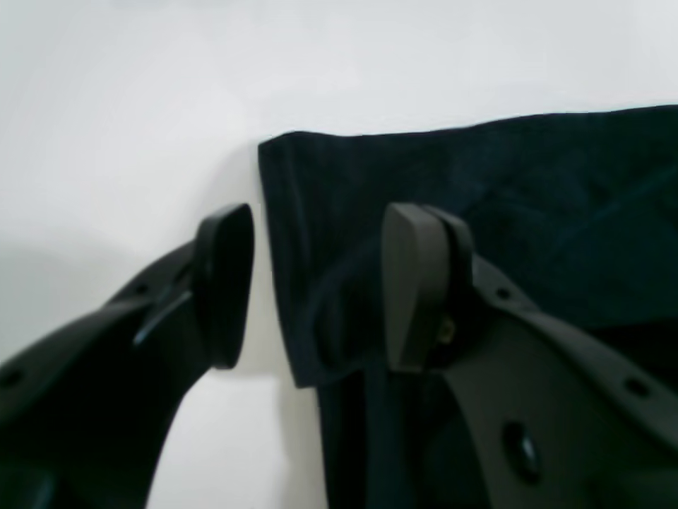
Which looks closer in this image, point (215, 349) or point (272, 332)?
point (215, 349)

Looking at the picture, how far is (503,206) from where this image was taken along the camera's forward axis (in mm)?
200

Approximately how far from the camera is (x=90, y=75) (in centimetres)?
19.5

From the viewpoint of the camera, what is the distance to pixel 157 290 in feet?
0.265

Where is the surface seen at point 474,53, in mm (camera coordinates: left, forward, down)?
(-73, 210, -108)

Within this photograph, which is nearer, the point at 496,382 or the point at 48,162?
the point at 496,382

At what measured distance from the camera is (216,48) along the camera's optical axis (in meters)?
0.201

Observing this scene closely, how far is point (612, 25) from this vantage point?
223 millimetres

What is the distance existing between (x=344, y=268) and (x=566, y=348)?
125 mm

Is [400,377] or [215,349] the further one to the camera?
[400,377]

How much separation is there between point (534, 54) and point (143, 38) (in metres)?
0.212

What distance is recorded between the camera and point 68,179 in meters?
0.187

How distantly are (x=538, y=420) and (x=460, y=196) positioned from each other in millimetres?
141

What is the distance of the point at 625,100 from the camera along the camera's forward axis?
0.218m

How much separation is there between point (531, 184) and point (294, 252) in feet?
0.418

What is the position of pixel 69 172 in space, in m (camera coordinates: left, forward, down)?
(0.136, 0.188, -0.041)

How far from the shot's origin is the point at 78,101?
19.3cm

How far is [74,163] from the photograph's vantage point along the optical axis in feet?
0.619

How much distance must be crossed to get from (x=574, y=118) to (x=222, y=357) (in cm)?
21.2

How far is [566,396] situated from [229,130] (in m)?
0.183

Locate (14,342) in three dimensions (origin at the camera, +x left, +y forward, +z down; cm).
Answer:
(15.5, 17.5, 4.2)
